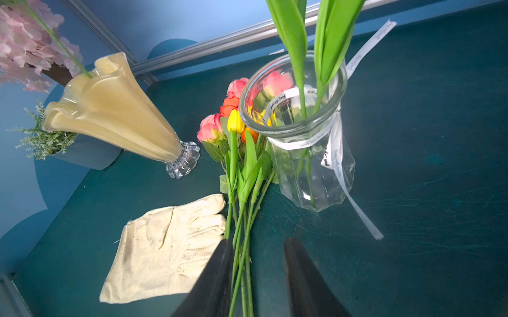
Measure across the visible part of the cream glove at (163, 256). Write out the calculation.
Physical span: about 16.6 cm
Edges: (151, 210), (173, 293)
Span in the image = sqrt((173 - 151)^2 + (293 - 210)^2) = 86 px
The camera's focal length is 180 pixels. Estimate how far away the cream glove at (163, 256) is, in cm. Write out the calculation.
Depth = focal length * physical span / span in the image = 180 * 16.6 / 86 = 34.7 cm
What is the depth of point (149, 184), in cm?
45.4
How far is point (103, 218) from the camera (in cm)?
45.6
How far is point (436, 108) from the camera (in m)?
0.275
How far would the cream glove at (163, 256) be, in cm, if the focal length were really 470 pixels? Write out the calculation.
Depth = focal length * physical span / span in the image = 470 * 16.6 / 86 = 90.7 cm
